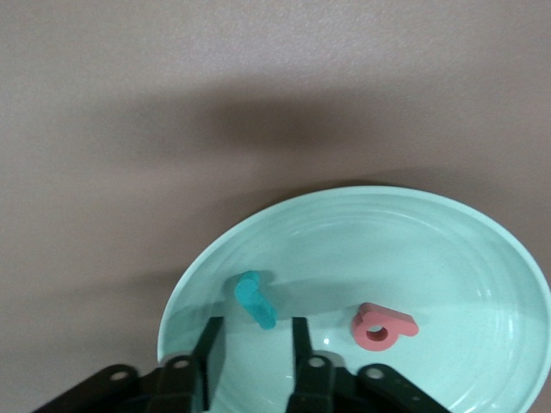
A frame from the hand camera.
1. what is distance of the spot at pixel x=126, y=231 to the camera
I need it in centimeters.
around 16.7 cm
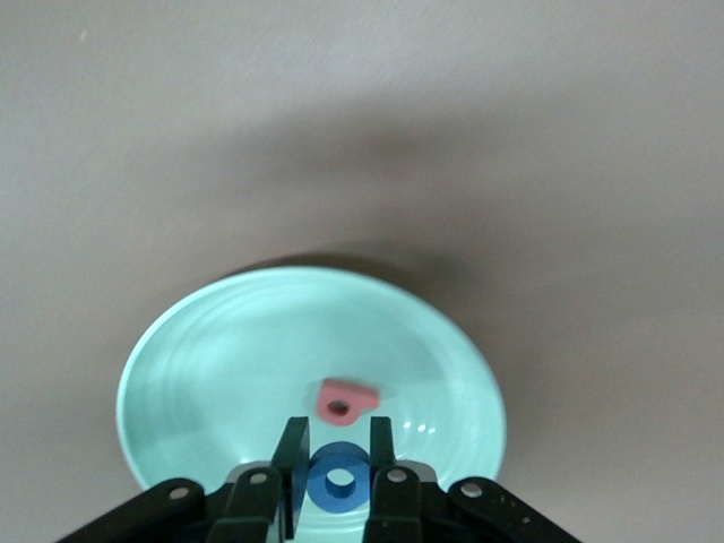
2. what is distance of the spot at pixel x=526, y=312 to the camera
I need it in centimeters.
around 22.0 cm
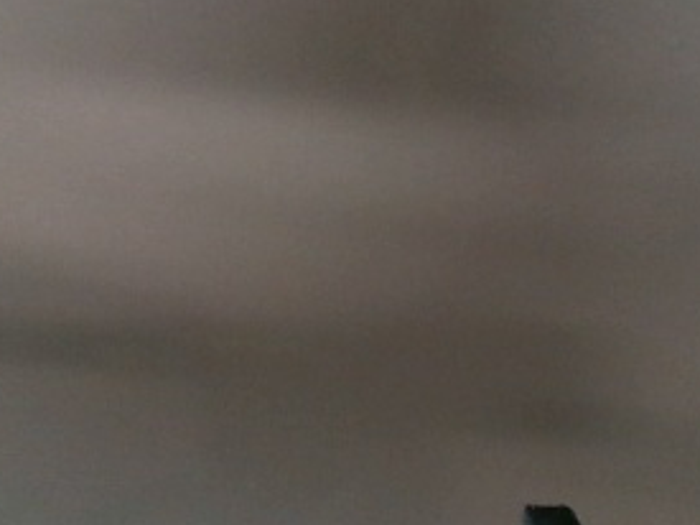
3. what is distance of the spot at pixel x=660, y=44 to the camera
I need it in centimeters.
around 19.9 cm
